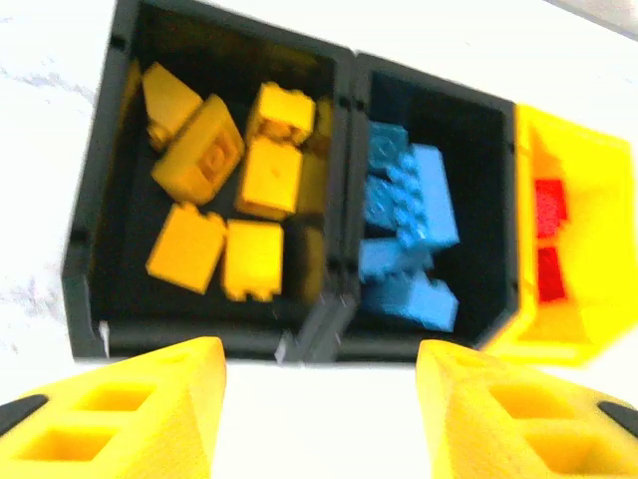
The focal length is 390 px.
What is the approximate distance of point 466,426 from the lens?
0.07m

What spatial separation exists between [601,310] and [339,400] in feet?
0.70

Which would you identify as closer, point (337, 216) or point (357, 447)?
point (337, 216)

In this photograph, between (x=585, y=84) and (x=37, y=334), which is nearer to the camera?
(x=37, y=334)

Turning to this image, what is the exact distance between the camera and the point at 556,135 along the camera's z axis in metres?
0.28

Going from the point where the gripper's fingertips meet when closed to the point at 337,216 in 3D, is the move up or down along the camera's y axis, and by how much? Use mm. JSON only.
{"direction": "up", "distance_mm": 41}

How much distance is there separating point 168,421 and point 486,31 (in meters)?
0.43

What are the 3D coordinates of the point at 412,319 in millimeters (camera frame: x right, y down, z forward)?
(59, 51, 245)

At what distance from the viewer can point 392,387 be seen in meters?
0.28

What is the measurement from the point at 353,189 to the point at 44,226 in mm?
177

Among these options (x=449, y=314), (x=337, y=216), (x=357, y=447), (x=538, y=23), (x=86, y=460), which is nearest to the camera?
(x=86, y=460)

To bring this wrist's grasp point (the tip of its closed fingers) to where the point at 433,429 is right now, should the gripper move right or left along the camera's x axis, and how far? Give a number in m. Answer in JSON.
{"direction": "right", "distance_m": 0.024}

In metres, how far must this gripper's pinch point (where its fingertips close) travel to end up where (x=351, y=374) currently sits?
0.19

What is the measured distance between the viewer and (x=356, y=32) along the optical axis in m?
0.32

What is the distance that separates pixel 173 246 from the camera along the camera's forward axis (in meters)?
0.21

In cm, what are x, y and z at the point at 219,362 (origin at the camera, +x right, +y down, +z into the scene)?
(-2.3, 2.9, 9.2)

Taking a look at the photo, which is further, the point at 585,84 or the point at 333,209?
the point at 585,84

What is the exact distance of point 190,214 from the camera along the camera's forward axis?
21.8cm

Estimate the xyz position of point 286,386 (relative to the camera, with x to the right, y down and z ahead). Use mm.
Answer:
(-21, 98, 257)

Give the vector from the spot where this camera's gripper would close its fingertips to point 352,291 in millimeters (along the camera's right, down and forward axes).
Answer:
(16, -3, 101)

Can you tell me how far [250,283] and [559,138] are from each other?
0.25 meters

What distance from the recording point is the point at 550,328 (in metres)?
0.32

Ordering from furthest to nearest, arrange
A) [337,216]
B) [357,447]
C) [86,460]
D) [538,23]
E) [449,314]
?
[538,23] > [357,447] > [449,314] > [337,216] > [86,460]

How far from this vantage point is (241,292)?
22.5 centimetres

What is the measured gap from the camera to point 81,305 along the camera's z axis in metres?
0.17

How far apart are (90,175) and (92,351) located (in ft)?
0.28

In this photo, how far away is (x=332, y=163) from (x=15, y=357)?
0.655ft
